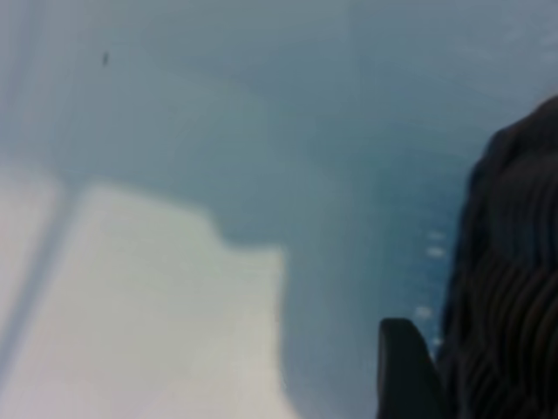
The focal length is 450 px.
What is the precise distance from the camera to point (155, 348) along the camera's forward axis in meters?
0.170

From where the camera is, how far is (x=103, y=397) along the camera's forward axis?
0.568ft

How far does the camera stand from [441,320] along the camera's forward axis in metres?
0.169

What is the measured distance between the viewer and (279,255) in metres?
0.163

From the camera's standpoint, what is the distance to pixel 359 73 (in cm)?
15.0

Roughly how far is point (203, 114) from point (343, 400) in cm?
12.1

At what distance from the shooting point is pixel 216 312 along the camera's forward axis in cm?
16.7

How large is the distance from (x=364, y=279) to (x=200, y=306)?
0.201 ft

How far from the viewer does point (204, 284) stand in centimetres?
16.5

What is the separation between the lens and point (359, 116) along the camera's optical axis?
0.502 feet

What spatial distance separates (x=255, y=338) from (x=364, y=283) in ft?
0.151

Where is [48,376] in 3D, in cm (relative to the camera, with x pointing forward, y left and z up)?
(17.0, 8.9, -6.7)

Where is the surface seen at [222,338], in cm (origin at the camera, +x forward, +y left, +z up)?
(17.0, 2.3, -5.3)

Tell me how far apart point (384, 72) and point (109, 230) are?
10.9cm

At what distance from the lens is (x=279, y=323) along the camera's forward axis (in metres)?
0.169

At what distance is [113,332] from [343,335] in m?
0.086

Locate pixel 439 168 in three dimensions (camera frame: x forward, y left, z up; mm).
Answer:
(158, -54, 10)

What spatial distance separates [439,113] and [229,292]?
0.098 meters
